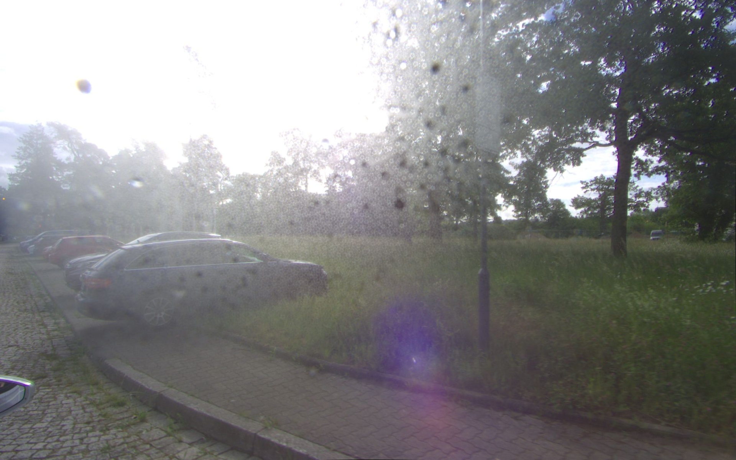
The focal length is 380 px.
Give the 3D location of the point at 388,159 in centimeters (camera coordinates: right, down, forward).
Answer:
(140, -528, 2664)

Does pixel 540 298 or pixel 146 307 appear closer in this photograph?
pixel 540 298

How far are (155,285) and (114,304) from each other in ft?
1.98

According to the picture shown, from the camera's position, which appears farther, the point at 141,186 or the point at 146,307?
the point at 141,186

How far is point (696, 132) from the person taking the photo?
1625 centimetres

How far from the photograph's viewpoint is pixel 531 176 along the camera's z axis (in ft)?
69.6

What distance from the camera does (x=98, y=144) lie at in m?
54.4

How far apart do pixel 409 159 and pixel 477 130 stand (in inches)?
1003

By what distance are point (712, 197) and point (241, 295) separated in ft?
142

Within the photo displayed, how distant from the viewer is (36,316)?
7487 millimetres

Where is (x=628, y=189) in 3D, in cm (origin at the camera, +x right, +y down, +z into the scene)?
(1159, -206, 1677)

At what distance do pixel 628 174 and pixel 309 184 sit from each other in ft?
195

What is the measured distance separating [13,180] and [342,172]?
2748 inches

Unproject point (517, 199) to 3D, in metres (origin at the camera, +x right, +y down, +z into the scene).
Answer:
(7.56, -1.82, 19.13)

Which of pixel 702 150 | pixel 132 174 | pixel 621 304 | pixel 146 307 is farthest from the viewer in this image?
pixel 132 174

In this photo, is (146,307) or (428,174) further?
(428,174)

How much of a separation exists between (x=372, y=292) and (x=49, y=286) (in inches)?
413

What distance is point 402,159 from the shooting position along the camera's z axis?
88.9 feet

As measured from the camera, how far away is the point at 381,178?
26733 mm

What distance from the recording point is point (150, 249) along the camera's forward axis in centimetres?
630

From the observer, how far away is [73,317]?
723cm

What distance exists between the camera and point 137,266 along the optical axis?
6104 millimetres

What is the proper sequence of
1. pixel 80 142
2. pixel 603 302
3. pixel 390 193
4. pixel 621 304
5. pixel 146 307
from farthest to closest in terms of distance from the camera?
pixel 80 142, pixel 390 193, pixel 146 307, pixel 621 304, pixel 603 302
